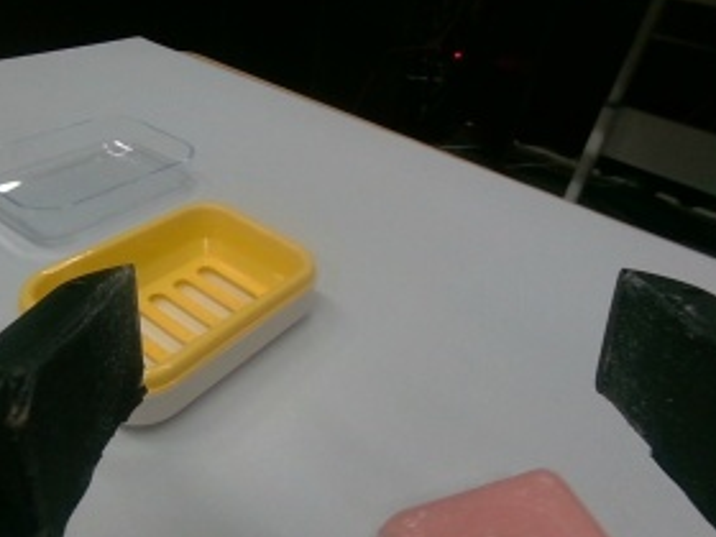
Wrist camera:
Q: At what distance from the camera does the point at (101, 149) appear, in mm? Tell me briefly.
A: The point at (101, 149) lies at roughly 426 mm from the camera.
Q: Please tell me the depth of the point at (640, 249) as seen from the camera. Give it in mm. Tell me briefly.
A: In this image, the depth of the point at (640, 249) is roughly 439 mm.
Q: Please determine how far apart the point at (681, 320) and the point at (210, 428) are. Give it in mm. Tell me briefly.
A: As the crow flies, the point at (681, 320) to the point at (210, 428) is 204 mm.
